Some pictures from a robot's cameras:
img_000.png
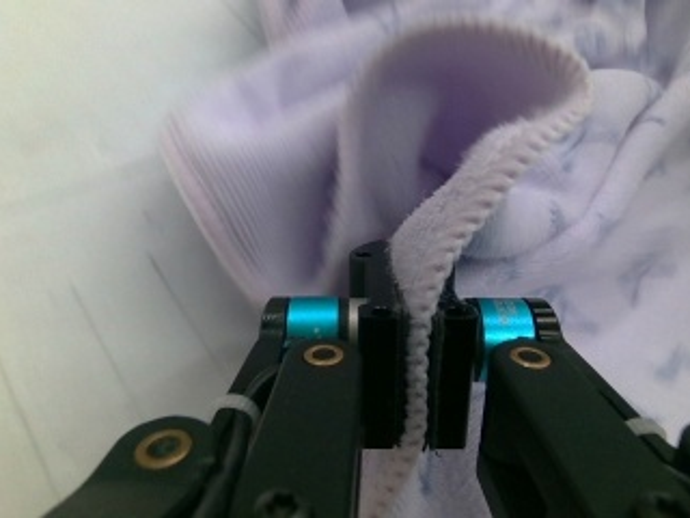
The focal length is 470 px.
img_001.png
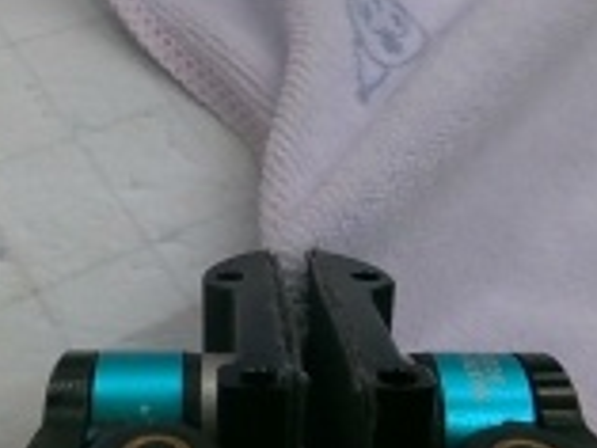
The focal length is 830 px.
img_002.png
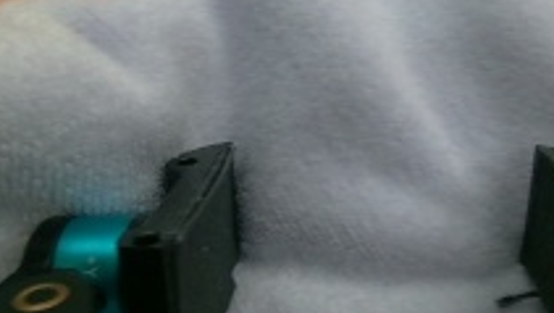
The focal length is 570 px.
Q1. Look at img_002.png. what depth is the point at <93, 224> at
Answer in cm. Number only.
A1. 8.8

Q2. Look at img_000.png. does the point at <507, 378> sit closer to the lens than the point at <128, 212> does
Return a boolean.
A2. true

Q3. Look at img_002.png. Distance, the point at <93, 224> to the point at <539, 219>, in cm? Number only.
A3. 7.6

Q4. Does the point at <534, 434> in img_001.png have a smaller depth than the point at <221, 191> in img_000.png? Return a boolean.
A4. true

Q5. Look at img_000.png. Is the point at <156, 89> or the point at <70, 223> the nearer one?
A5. point at <70, 223>

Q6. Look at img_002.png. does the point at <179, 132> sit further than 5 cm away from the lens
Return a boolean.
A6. true

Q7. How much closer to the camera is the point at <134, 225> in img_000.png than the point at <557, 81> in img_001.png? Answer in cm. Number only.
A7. 3.8

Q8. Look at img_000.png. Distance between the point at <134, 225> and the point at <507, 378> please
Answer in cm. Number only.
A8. 10.8

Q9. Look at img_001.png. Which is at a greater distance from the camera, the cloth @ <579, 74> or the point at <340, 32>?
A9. cloth @ <579, 74>

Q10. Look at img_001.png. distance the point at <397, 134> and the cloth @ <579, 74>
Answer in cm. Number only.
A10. 6.2

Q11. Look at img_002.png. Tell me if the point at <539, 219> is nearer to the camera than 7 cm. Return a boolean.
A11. false

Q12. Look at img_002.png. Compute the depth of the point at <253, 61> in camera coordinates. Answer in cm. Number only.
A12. 11.0

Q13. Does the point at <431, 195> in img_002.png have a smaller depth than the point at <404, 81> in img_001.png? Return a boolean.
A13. true

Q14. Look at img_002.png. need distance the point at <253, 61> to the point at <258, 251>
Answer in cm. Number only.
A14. 3.6

